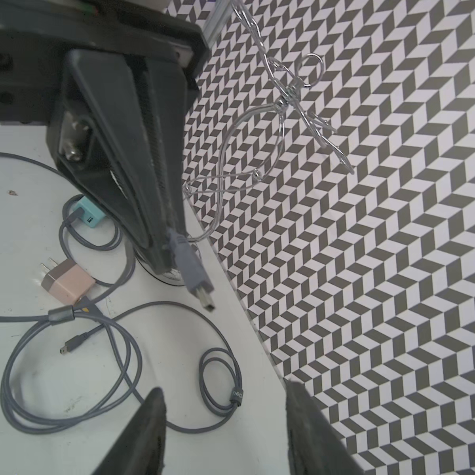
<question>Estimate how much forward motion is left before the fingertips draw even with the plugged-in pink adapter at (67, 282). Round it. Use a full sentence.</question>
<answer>Counting only the direction the gripper points, the plugged-in pink adapter at (67, 282) is ahead of the jaw tips by 23 centimetres.</answer>
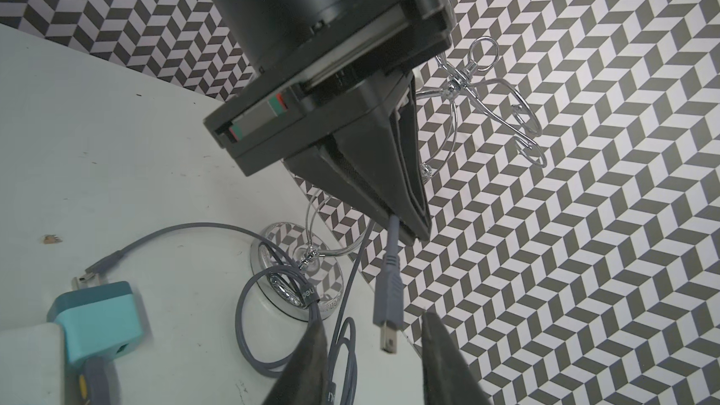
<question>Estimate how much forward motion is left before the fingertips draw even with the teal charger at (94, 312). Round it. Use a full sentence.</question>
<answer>Counting only the direction the gripper points, the teal charger at (94, 312) is ahead of the jaw tips by 7 centimetres.</answer>
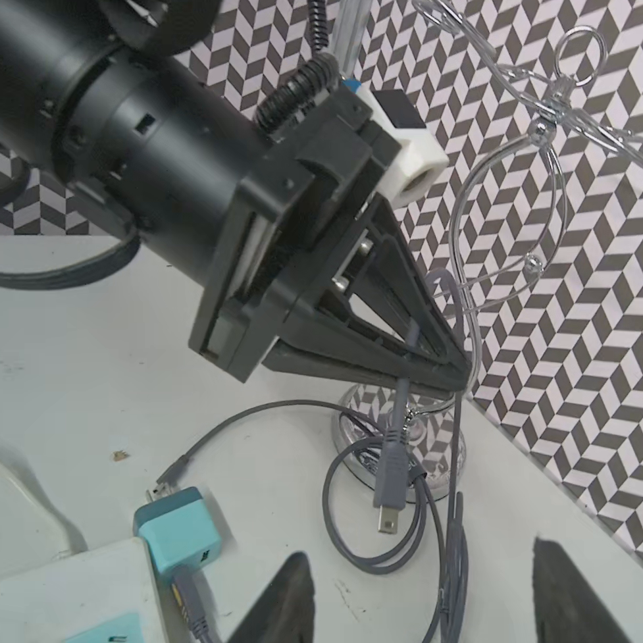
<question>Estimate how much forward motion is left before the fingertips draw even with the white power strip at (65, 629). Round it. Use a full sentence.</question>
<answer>Counting only the direction the gripper points, the white power strip at (65, 629) is ahead of the jaw tips by 8 centimetres.</answer>
